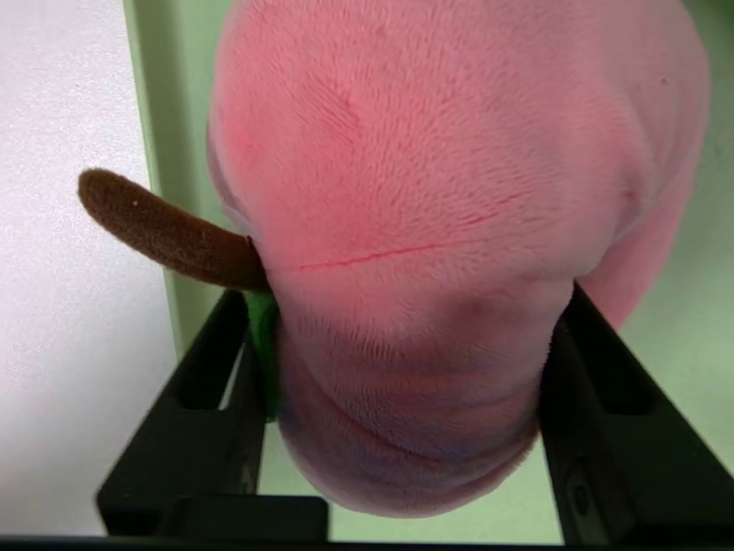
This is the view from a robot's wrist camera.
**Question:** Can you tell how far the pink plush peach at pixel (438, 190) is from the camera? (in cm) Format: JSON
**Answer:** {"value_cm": 7.2}

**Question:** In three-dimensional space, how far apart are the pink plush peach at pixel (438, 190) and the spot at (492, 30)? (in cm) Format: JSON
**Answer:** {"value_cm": 2.3}

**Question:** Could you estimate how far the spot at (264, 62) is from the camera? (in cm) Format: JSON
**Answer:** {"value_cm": 7.4}

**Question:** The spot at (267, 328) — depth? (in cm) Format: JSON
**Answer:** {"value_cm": 10.1}

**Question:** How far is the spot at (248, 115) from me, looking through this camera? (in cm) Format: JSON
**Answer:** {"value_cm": 7.8}

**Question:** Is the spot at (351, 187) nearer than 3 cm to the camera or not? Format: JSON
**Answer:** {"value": false}

